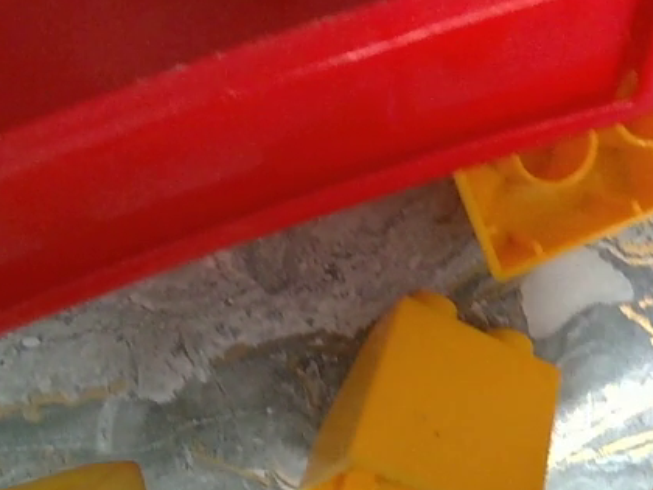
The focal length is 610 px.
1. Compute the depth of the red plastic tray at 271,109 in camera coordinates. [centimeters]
Seen from the camera, the red plastic tray at 271,109 lies at a depth of 6.6cm.
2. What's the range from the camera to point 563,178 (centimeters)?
Relative to the camera, point 563,178 sits at a depth of 8.8cm.
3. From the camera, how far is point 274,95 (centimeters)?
The camera sees point 274,95 at a depth of 6.5cm.
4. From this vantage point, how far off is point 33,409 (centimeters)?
Judging by eye, point 33,409 is 11.9cm from the camera.
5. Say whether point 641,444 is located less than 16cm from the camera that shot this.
yes
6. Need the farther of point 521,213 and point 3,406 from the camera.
From the camera's viewpoint, the farther of point 521,213 and point 3,406 is point 3,406.
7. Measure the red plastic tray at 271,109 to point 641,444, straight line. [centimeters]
Measured in 3D, the distance from the red plastic tray at 271,109 to point 641,444 is 10.2cm.
